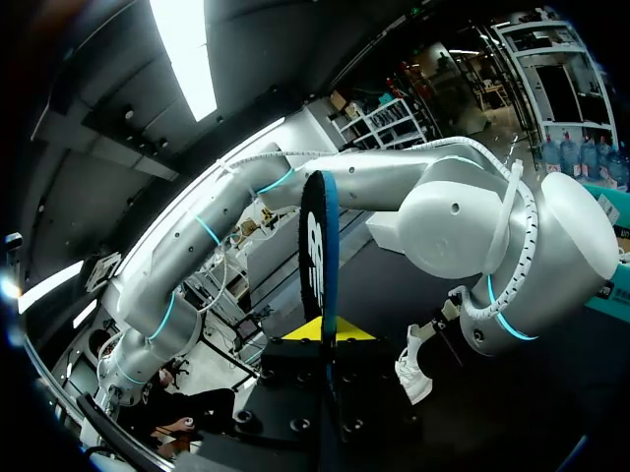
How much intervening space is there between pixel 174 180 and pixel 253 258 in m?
3.460

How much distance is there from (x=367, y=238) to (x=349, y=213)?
50.9 cm

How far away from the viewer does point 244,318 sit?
5.947ft

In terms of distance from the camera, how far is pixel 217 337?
301.9cm

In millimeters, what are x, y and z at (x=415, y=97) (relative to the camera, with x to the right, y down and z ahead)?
(1380, -2315, 2514)

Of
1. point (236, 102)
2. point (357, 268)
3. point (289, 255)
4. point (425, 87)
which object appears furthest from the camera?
point (236, 102)

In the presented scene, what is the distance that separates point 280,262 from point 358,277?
0.894 meters

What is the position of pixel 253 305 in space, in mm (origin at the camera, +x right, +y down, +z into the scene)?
(-497, 413, 1241)

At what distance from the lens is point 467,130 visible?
3.472 m

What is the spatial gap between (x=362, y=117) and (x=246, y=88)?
8.157ft

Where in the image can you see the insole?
(318,257)

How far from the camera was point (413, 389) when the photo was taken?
0.317m

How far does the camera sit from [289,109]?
14.031 feet

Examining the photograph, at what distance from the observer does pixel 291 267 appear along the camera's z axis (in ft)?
4.478

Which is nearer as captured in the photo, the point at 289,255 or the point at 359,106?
the point at 289,255

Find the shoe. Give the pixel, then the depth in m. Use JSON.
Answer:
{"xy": [412, 370], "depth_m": 0.324}

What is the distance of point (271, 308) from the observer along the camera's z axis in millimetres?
1261

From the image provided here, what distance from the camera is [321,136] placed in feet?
15.273
